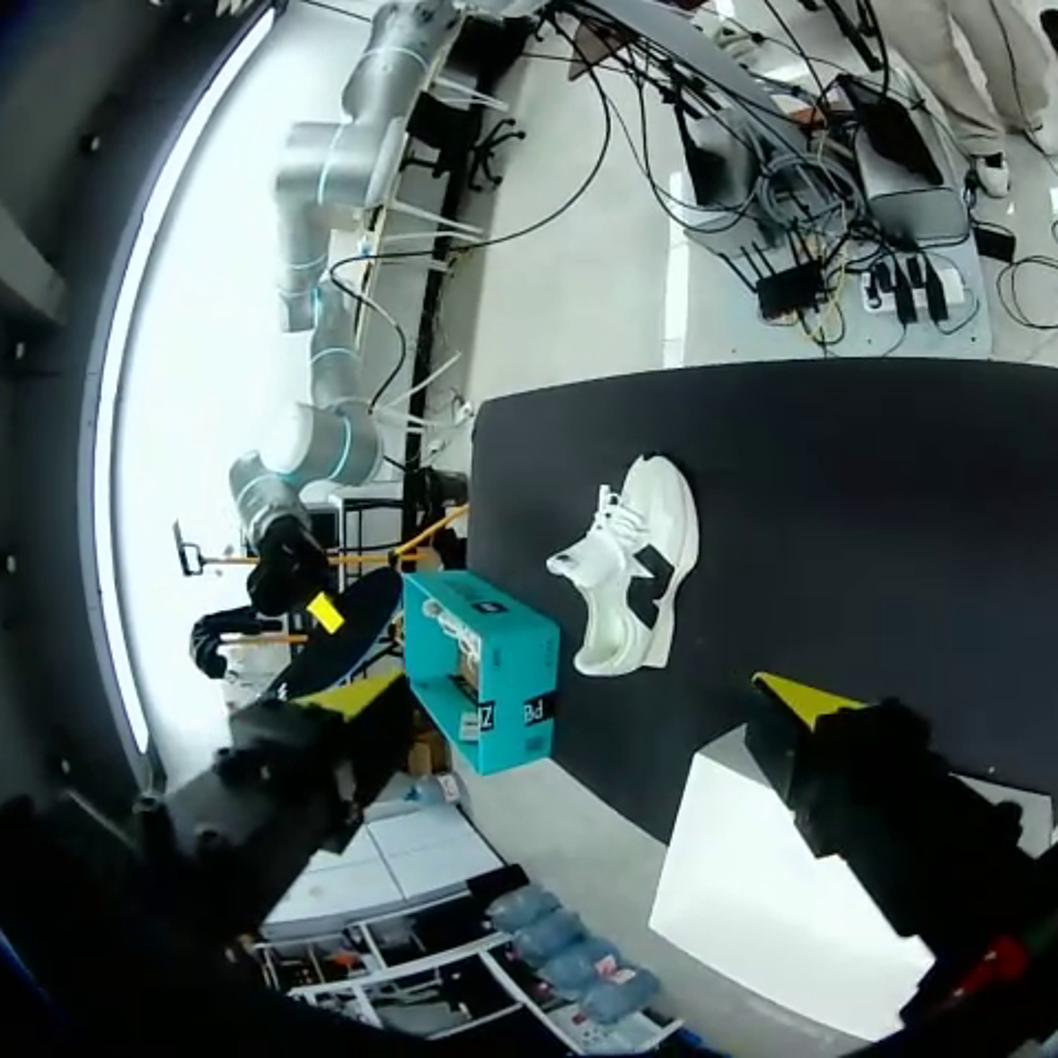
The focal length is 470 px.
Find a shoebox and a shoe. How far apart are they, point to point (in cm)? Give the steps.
Shoebox: at (503, 660), depth ≈ 72.7 cm
Shoe: at (635, 556), depth ≈ 55.4 cm
Difference across the image ≈ 26.5 cm
Depth difference = 72.7 - 55.4 = 17.3 cm
Distance = √(difference across the image² + depth difference²) = √(26.5² + 17.3²) = 31.6 cm
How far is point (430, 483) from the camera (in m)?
2.696
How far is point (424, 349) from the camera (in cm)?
346.7
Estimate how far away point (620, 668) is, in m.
0.575
